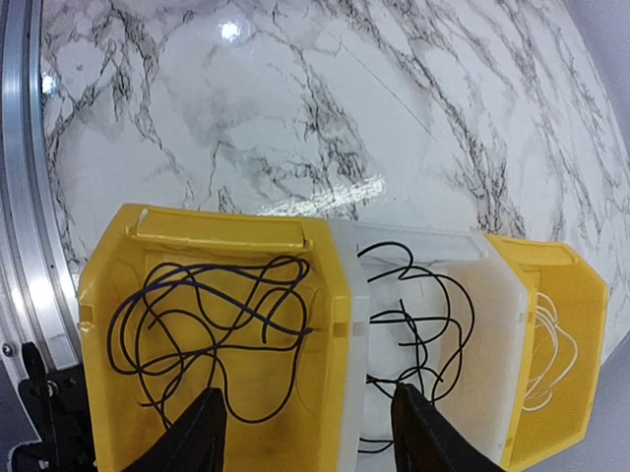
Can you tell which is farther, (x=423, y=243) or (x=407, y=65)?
(x=407, y=65)

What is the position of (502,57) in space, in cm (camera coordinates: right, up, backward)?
(21.3, 19.1, -29.3)

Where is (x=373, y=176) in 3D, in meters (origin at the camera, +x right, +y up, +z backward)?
(0.049, 0.041, -0.243)

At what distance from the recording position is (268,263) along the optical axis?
19.6cm

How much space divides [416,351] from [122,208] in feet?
0.724

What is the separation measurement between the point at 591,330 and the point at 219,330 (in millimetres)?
296

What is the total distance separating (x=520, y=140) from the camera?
28.6 cm

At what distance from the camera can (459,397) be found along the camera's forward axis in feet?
0.683

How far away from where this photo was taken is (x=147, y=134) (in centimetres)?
20.8

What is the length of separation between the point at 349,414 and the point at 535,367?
20.2 cm

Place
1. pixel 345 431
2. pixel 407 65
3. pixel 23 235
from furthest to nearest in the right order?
1. pixel 407 65
2. pixel 23 235
3. pixel 345 431

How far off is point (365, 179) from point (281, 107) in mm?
80

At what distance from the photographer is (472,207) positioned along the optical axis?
262 millimetres

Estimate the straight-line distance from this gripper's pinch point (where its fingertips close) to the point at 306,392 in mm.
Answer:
80

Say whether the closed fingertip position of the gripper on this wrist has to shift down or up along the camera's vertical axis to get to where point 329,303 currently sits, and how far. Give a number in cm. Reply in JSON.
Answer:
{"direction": "up", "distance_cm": 2.1}

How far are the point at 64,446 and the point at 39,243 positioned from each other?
0.157m

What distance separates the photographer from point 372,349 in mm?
229

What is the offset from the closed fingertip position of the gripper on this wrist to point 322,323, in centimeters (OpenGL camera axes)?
(0.6, 1.0, -6.0)

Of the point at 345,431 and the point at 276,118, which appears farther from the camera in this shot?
the point at 276,118

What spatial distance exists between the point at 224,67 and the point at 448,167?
192 mm

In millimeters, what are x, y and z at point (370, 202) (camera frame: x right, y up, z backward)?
(46, 22, -240)

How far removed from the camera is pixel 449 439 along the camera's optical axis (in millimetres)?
62

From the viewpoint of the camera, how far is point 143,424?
0.180 metres

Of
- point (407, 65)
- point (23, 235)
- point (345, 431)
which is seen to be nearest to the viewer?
point (345, 431)

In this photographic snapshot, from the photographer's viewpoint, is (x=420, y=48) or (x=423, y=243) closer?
(x=423, y=243)

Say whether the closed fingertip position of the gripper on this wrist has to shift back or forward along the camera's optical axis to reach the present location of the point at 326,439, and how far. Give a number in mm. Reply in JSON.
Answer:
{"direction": "forward", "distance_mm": 48}

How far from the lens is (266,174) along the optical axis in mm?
225
